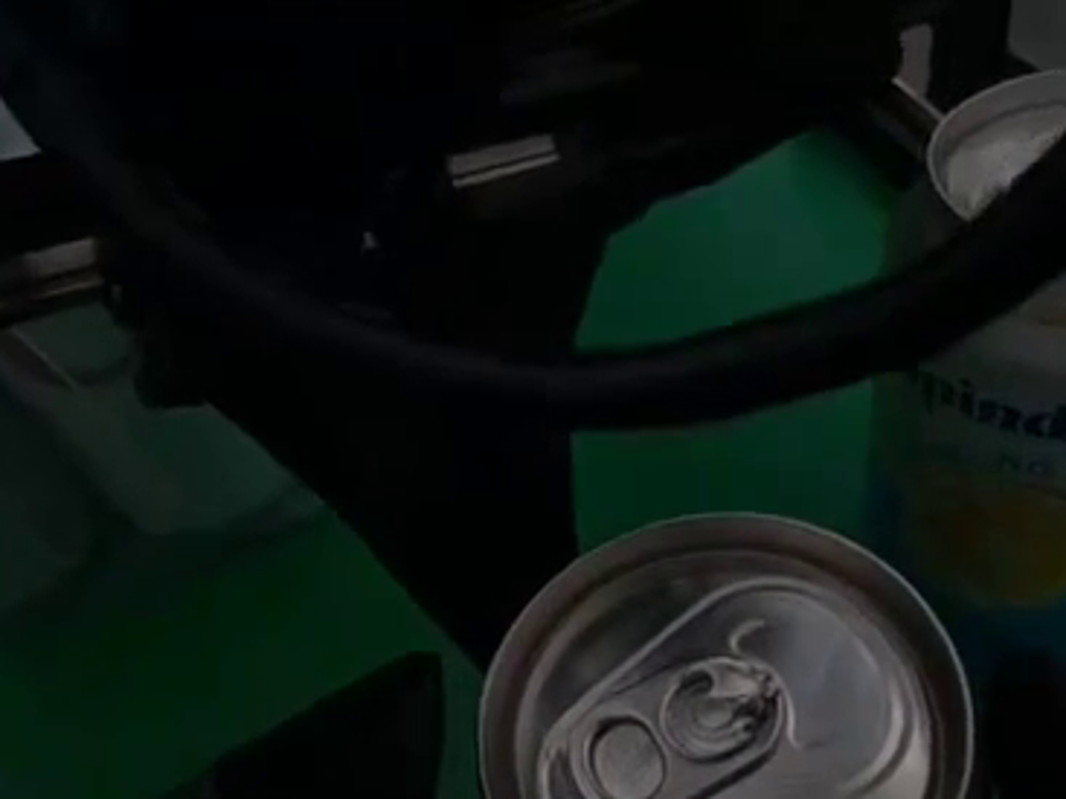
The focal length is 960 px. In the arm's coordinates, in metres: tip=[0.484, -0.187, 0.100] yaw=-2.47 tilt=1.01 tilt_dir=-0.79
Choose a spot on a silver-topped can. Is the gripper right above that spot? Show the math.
Silver-topped can: pixel (724, 762)
Spot straight below the gripper: (691, 688)
Error right in the image ≈ 0.003 m
Error up in the image ≈ -0.009 m
Image right, in the arm's axes = (cos(yaw), sin(yaw)) = (cos(-2.47), sin(-2.47)) = (-0.783, -0.622)
Image up, in the arm's axes = (-sin(yaw), cos(yaw)) = (0.622, -0.783)
Move = error right × image right + error up × image up = 0.003 × (-0.783, -0.622) + (-0.009) × (0.622, -0.783) = (-0.008, 0.005) m
Target = tip + move = (0.484, -0.187) + (-0.008, 0.005) = (0.476, -0.182) m
Distance to move = √((-0.008)² + 0.005²) = 0.009 m
Lined up (within 0.02 m)? 0.009 < 0.02, so yes
